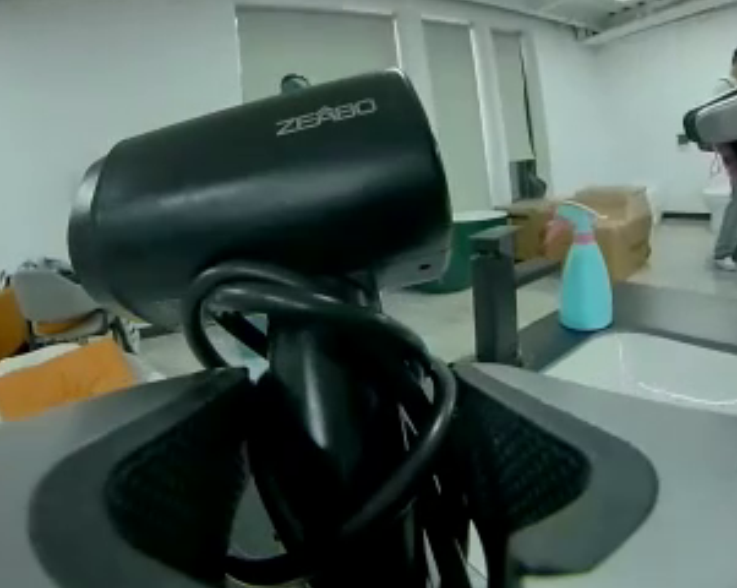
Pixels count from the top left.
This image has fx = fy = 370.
Tell me if the surface at (571, 253) is beyond 0.4 metres from the camera.
Answer: yes
Depth to the surface at (466, 121), please. (Unit: meters)
Answer: 3.59 metres.
Figure out the depth difference between the surface at (618, 20) and the closer surface at (630, 199)
(Unit: meters)
Answer: My estimate is 0.91 metres.
Between the surface at (650, 42) and the surface at (358, 37), which is at greater depth?
Answer: The surface at (650, 42), I'd say.
Work out how far the surface at (628, 170) is from the camera's viewpoint. (Unit: meters)
Answer: That's 4.44 metres.
